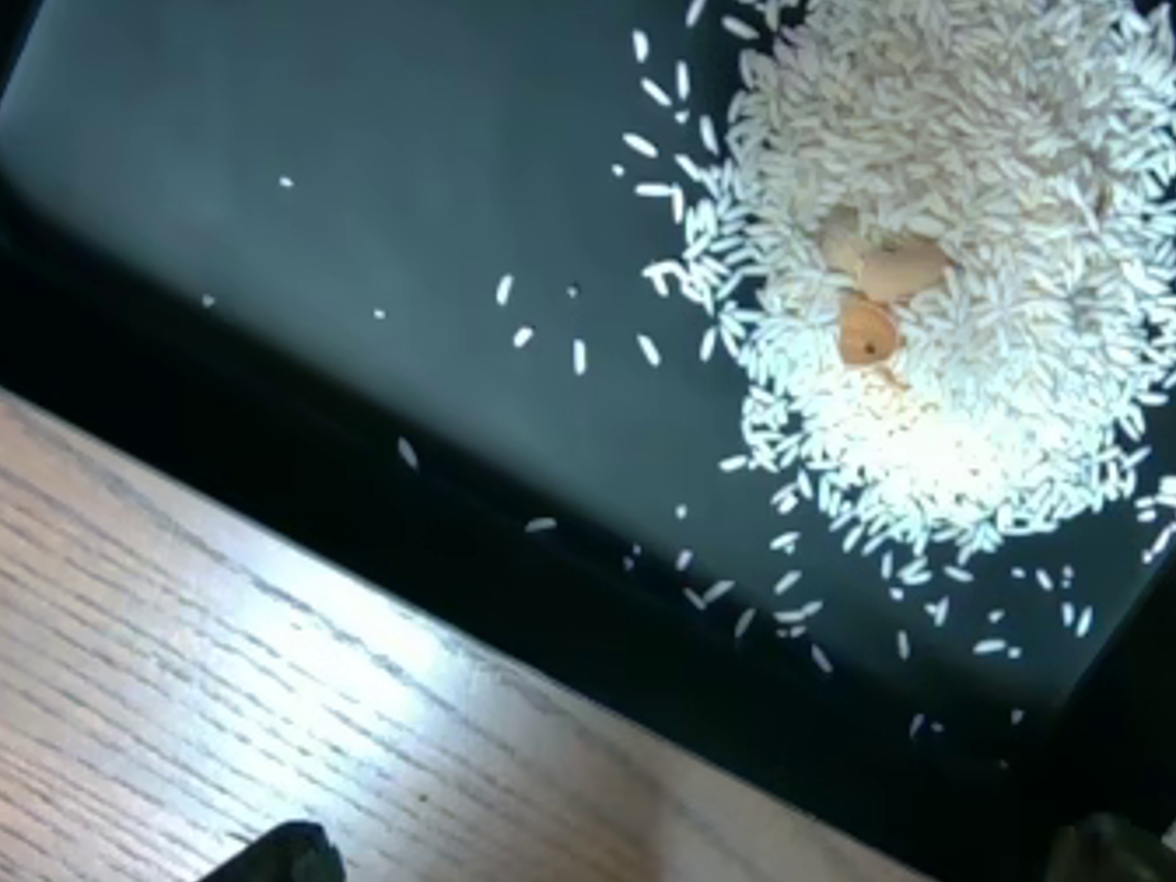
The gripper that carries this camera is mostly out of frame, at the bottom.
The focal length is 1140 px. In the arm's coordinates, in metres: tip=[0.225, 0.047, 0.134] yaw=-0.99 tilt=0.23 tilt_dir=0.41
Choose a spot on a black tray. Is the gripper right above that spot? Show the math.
Black tray: pixel (47, 110)
Spot straight below the gripper: (660, 482)
Error right in the picture ~ -0.117 m
Error up in the picture ~ 0.072 m
Picture right, in the arm's axes = (cos(yaw), sin(yaw)) = (cos(-0.99), sin(-0.99)) = (0.549, -0.836)
Picture up, in the arm's axes = (-sin(yaw), cos(yaw)) = (0.836, 0.549)
Move = error right * picture right + error up * picture up = -0.117 * (0.549, -0.836) + 0.072 * (0.836, 0.549) = (-0.004, 0.137) m
New position = tip + move = (0.225, 0.047) + (-0.004, 0.137) = (0.221, 0.184) m
Distance to move = sqrt((-0.004)**2 + 0.137**2) = 0.137 m
Lined up (within 0.02 m)? 0.137 >= 0.02, so no
